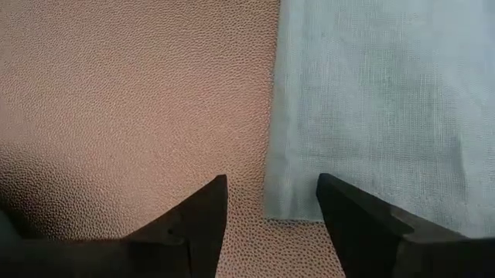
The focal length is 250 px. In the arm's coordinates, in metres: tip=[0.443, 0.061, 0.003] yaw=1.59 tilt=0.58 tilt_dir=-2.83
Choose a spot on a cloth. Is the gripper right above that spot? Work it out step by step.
Cloth: pixel (384, 104)
Spot straight below the gripper: (275, 183)
Offset right in the image ≈ 0.050 m
Offset up in the image ≈ 0.035 m
Image right, in the arm's axes = (cos(yaw), sin(yaw)) = (cos(1.59), sin(1.59)) = (-0.019, 1.000)
Image up, in the arm's axes = (-sin(yaw), cos(yaw)) = (-1.000, -0.019)
Move = offset right × image right + offset up × image up = 0.050 × (-0.019, 1.000) + 0.035 × (-1.000, -0.019) = (-0.036, 0.049) m
Target = tip + move = (0.443, 0.061) + (-0.036, 0.049) = (0.407, 0.110) m
Distance to move = √((-0.036)² + 0.049²) = 0.061 m
Lined up (within 0.02 m)? 0.061 ≥ 0.02, so no
